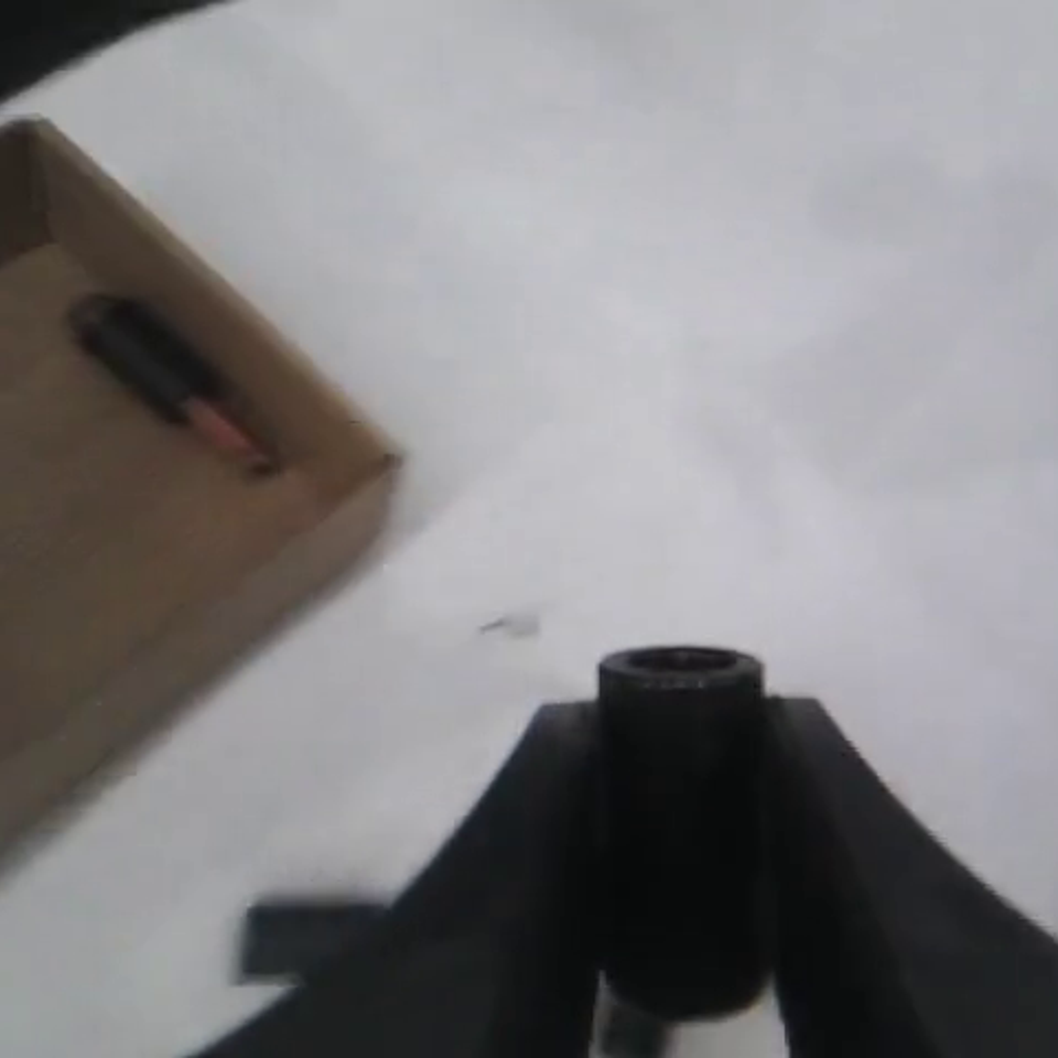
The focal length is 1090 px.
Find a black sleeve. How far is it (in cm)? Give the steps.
Pixel: (682, 862)
Edges: (605, 835), (763, 835)
Apparent size = 763 - 605 = 158 px
Physical size ≈ 1.5 cm
Depth = focal length · physical size / apparent size = 1090 · 1.5 / 158 = 10.3 cm
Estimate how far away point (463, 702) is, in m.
0.295
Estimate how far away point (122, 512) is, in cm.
29.0
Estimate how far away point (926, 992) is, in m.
0.066
